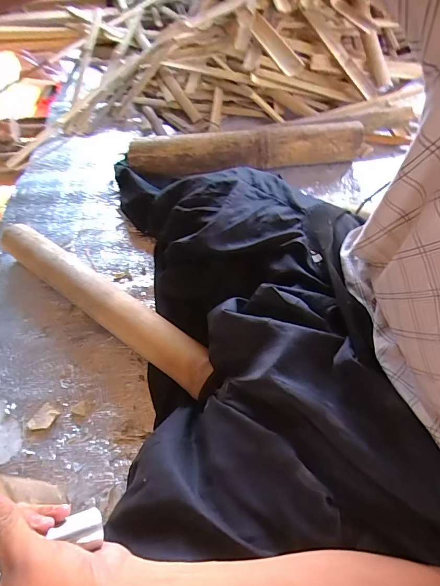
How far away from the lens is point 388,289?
0.34 metres

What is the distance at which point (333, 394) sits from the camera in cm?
37.5

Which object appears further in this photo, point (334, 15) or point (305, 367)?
point (334, 15)

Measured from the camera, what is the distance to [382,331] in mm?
417

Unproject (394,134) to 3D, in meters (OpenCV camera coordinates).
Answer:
(0.417, -0.379, 0.871)

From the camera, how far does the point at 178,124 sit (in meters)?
1.00

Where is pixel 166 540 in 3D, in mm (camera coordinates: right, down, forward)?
(-50, 234, 343)

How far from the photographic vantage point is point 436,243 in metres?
0.26

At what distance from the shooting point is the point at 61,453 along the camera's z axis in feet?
1.76

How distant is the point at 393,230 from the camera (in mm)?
317

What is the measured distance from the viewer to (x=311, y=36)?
0.99 metres

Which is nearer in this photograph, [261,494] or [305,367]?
[261,494]

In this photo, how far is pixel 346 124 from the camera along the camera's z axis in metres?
0.82

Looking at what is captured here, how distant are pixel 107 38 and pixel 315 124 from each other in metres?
0.79

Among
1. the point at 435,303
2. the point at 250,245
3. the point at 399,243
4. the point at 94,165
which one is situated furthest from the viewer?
the point at 94,165

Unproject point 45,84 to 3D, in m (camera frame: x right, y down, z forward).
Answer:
(-0.869, -1.036, 1.810)

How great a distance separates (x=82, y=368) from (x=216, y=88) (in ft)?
2.76

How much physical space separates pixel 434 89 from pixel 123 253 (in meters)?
0.63

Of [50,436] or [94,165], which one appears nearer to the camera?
[50,436]

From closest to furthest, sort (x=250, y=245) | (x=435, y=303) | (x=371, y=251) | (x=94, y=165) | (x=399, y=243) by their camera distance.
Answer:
(x=435, y=303), (x=399, y=243), (x=371, y=251), (x=250, y=245), (x=94, y=165)

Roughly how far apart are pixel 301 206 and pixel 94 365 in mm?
429

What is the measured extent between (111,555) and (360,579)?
194 mm

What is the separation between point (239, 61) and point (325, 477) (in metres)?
0.99
